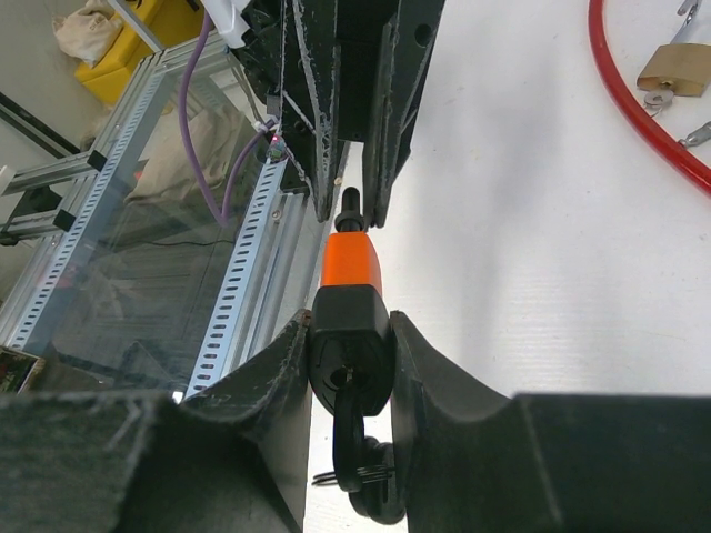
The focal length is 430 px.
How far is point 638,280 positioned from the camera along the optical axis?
0.30m

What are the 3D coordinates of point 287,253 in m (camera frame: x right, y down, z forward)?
(-0.075, -0.017, 0.462)

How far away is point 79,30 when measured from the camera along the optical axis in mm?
2186

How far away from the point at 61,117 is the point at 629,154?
276.5 centimetres

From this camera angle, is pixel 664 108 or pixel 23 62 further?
pixel 23 62

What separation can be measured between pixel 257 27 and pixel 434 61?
8.99 inches

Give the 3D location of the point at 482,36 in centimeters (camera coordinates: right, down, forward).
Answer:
(14.3, -26.6, 48.8)

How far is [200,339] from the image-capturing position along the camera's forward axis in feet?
1.51

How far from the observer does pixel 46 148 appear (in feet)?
7.38

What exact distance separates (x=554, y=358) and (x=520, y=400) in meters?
0.30

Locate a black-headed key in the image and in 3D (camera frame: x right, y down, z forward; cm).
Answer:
[366, 450], at (0.2, 4.5, 10.7)

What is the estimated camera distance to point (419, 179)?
1.405 ft

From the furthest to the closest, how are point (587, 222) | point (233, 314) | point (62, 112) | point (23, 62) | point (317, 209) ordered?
point (62, 112)
point (23, 62)
point (233, 314)
point (587, 222)
point (317, 209)

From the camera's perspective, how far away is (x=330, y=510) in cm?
31.6

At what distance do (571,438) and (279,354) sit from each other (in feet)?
0.25

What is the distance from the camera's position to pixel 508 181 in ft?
1.26

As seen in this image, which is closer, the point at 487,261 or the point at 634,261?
the point at 634,261

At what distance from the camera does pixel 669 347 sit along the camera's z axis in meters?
0.28

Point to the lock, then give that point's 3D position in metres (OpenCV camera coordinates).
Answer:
(350,291), at (-0.002, 0.006, 0.119)
